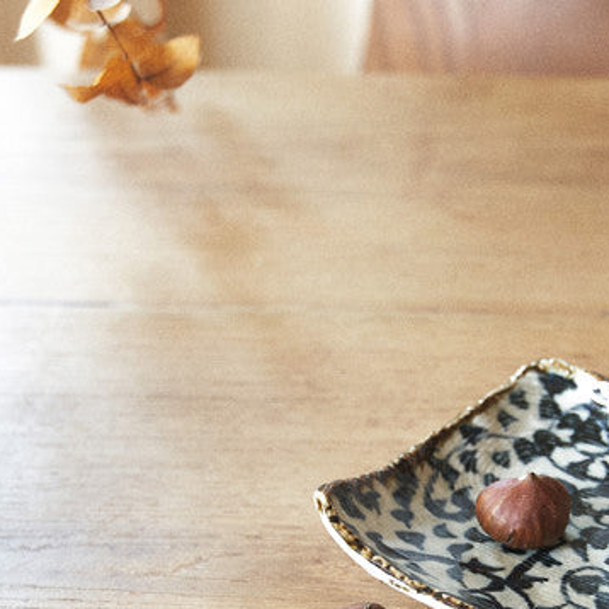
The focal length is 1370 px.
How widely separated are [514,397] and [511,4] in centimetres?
89

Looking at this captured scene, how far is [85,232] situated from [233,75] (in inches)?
13.6

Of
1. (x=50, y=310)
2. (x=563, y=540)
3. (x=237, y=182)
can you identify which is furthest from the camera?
(x=237, y=182)

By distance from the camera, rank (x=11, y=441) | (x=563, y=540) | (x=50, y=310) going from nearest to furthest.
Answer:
(x=563, y=540) < (x=11, y=441) < (x=50, y=310)

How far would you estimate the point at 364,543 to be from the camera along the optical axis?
65 cm

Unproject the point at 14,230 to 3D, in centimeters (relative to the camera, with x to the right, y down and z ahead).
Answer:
(-22, -6, 108)

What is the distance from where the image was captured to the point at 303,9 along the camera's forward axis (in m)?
2.29

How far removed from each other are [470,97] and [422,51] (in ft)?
1.06

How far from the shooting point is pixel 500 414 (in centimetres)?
77

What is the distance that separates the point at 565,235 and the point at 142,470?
16.4 inches

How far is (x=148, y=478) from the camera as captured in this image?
78cm

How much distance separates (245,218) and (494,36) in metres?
0.59

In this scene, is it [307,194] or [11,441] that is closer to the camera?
[11,441]

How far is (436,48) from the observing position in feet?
5.23

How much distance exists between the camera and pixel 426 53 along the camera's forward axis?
5.25 ft

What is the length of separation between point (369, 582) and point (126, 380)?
0.26 m

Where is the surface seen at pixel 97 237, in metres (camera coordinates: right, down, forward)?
(-0.16, -0.05, 1.07)

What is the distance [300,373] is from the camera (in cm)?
88

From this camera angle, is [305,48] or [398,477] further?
[305,48]

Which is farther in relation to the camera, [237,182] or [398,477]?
[237,182]

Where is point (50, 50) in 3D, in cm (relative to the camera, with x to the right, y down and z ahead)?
(-39, -39, 213)

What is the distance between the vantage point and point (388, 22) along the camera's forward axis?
63.2 inches

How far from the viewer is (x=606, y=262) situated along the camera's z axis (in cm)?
100
